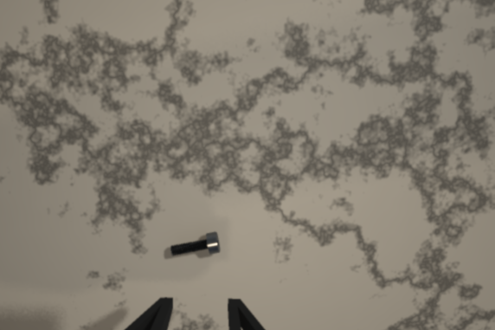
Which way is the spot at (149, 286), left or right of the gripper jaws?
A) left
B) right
A)

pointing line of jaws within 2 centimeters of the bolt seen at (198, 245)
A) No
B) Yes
B)

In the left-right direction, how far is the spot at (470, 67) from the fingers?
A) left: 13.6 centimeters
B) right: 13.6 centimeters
B)

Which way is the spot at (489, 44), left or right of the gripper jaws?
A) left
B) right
B)

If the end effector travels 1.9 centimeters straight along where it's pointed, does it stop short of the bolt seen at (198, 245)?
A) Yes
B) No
A)

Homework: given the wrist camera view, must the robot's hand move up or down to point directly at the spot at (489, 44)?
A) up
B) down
A)

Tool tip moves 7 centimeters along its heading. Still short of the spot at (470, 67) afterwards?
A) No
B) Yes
A)

